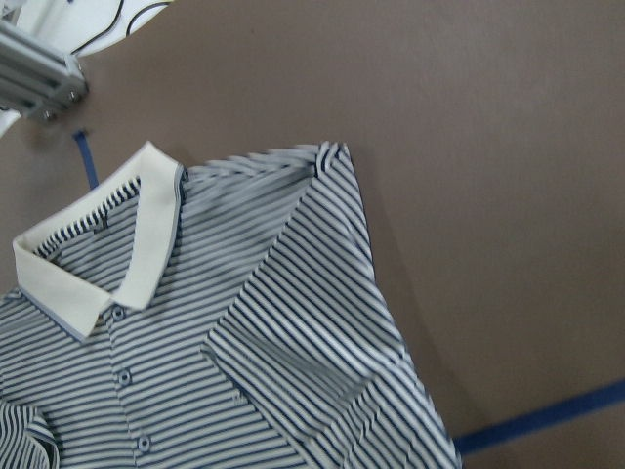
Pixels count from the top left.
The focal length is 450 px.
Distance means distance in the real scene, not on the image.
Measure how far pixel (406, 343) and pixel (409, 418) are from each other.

The segment joining pixel (406, 343) and pixel (409, 418) has a length of 4.4 centimeters.

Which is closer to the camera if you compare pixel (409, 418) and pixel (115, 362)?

Out of pixel (409, 418) and pixel (115, 362), closest to the camera is pixel (409, 418).

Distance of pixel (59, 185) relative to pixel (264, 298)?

The distance of pixel (264, 298) from pixel (59, 185) is about 24.2 centimeters.

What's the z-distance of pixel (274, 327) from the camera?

Pixel (274, 327) appears at a camera distance of 29.8 centimeters.

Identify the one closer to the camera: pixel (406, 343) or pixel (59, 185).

Between pixel (406, 343) and pixel (59, 185), the one more in the foreground is pixel (406, 343).

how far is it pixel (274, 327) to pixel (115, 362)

Pixel (115, 362) lies at a distance from pixel (274, 327) of about 13.9 centimeters.

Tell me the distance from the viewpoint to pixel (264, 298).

Looking through the camera, pixel (264, 298) is about 30.7 centimeters away.

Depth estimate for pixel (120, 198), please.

The distance between the lens and pixel (120, 198) is 36.5 centimeters.

